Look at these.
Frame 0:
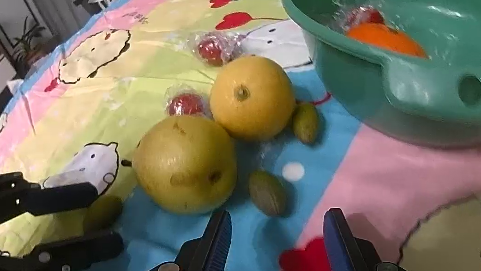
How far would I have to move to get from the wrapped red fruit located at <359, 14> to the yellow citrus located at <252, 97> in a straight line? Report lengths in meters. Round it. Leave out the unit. 0.12
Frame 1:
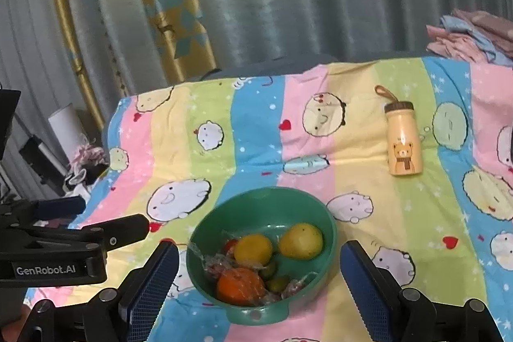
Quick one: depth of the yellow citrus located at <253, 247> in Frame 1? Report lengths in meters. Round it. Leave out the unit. 0.35
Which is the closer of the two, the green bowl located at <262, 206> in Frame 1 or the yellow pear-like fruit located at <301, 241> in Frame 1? yellow pear-like fruit
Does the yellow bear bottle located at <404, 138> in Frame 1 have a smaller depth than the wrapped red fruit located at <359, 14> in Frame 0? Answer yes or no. no
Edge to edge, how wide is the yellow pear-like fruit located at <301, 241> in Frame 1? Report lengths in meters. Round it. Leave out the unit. 0.07
